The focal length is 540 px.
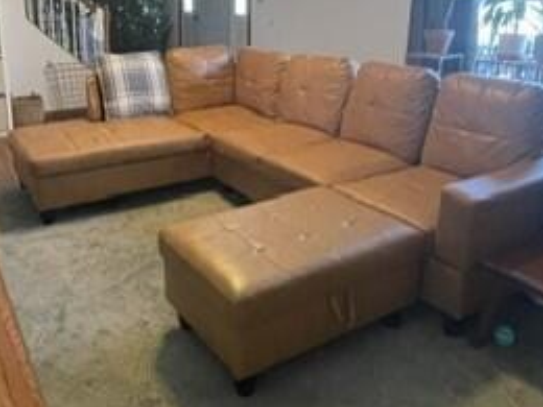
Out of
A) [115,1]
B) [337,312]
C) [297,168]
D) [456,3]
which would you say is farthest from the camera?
[115,1]

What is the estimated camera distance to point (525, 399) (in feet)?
6.47

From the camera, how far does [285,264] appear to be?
1.87m

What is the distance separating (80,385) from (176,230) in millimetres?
611

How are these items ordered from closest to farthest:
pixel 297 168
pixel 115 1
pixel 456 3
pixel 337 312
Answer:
pixel 337 312 < pixel 297 168 < pixel 456 3 < pixel 115 1

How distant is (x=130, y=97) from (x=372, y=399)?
2489mm

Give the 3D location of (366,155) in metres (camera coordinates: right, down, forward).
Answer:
(0.48, -0.28, 2.90)

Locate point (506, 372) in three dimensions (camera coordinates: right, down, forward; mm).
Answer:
(795, 554, 2087)

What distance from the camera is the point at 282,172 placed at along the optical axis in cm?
282

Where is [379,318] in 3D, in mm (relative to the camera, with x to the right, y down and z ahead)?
(392, 408, 2211)

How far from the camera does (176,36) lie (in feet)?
24.6

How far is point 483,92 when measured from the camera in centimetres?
256

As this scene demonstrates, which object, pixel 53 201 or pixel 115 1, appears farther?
pixel 115 1

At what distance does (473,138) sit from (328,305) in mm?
1165

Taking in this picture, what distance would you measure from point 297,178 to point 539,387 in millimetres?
1263

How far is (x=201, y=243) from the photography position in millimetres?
1975

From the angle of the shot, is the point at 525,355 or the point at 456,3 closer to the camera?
the point at 525,355

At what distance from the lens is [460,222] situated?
6.70ft

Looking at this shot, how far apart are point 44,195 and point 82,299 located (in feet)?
2.82

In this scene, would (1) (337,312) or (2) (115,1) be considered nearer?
(1) (337,312)

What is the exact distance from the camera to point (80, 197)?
3072 mm

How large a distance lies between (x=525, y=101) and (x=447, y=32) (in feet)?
5.57

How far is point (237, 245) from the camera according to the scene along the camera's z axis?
1.97 metres
